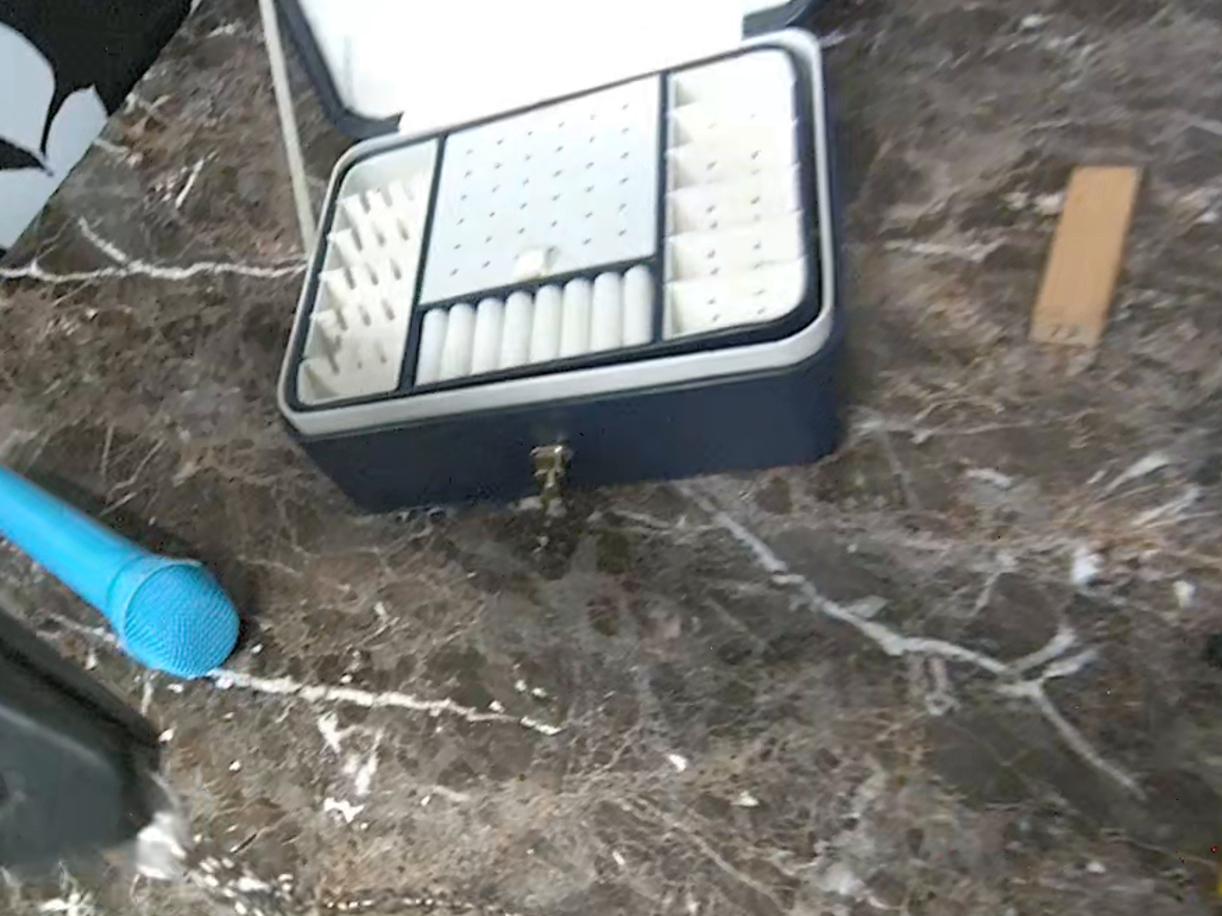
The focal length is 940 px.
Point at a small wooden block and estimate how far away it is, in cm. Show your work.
Position in the image: (1103, 186)
Endpoints: (1062, 344), (1107, 166)
Size in pixels = √((1107 - 1062)² + (344 - 166)²) = 184 px
Actual size ≈ 7.7 cm
Depth = focal length × actual size / size in pixels = 940 × 7.7 / 184 = 39.3 cm
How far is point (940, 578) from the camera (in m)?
0.35
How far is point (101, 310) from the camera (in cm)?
60.6
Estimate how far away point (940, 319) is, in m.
0.40
